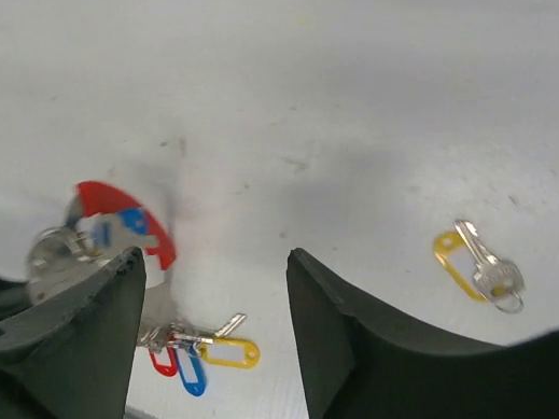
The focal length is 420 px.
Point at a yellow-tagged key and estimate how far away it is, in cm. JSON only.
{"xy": [226, 351], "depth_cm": 32.5}
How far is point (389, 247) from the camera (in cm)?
27.2
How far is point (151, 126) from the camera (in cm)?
32.2
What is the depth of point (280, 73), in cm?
28.2
